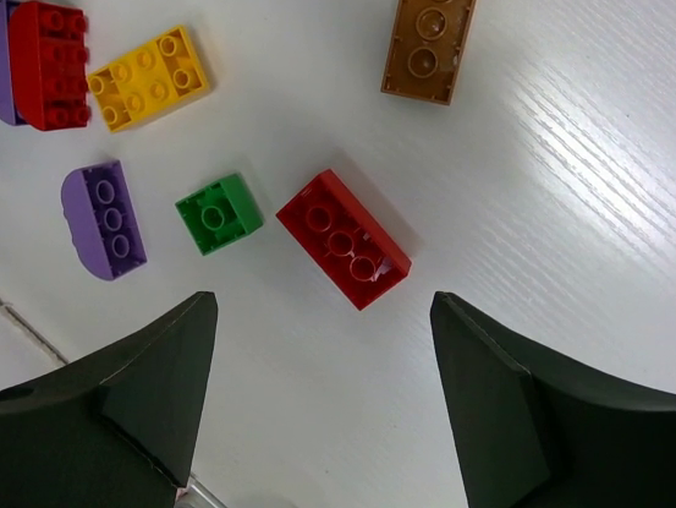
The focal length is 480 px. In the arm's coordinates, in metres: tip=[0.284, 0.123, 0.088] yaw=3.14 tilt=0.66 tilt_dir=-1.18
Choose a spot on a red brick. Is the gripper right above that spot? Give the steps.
Red brick: at (344, 239)
Going straight down, the gripper lands at: (374, 236)
Error right in the image ≈ -0.016 m
Error up in the image ≈ -0.004 m
Image right, in the arm's axes = (cos(yaw), sin(yaw)) = (cos(3.14), sin(3.14)) = (-1.000, 0.002)
Image up, in the arm's axes = (-sin(yaw), cos(yaw)) = (-0.002, -1.000)
Move = error right × image right + error up × image up = -0.016 × (-1.000, 0.002) + (-0.004) × (-0.002, -1.000) = (0.016, 0.004) m
Goal = tip + move = (0.284, 0.123) + (0.016, 0.004) = (0.300, 0.127) m
Length of the move = √(0.016² + 0.004²) = 0.016 m
Lined up (within 0.02 m)? 0.016 < 0.02, so yes
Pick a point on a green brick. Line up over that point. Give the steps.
Green brick: at (219, 213)
Going straight down, the gripper lands at: (374, 236)
Error right in the image ≈ -0.085 m
Error up in the image ≈ 0.005 m
Image right, in the arm's axes = (cos(yaw), sin(yaw)) = (cos(3.14), sin(3.14)) = (-1.000, 0.002)
Image up, in the arm's axes = (-sin(yaw), cos(yaw)) = (-0.002, -1.000)
Move = error right × image right + error up × image up = -0.085 × (-1.000, 0.002) + 0.005 × (-0.002, -1.000) = (0.085, -0.005) m
Goal = tip + move = (0.284, 0.123) + (0.085, -0.005) = (0.369, 0.118) m
Length of the move = √(0.085² + (-0.005)²) = 0.085 m
Already lined up (within 0.02 m)? 0.085 ≥ 0.02, so no
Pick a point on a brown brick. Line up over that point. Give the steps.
Brown brick: at (435, 20)
Going straight down, the gripper lands at: (374, 236)
Error right in the image ≈ 0.023 m
Error up in the image ≈ 0.095 m
Image right, in the arm's axes = (cos(yaw), sin(yaw)) = (cos(3.14), sin(3.14)) = (-1.000, 0.002)
Image up, in the arm's axes = (-sin(yaw), cos(yaw)) = (-0.002, -1.000)
Move = error right × image right + error up × image up = 0.023 × (-1.000, 0.002) + 0.095 × (-0.002, -1.000) = (-0.023, -0.095) m
Goal = tip + move = (0.284, 0.123) + (-0.023, -0.095) = (0.261, 0.028) m
Length of the move = √((-0.023)² + (-0.095)²) = 0.098 m
Already lined up (within 0.02 m)? 0.098 ≥ 0.02, so no
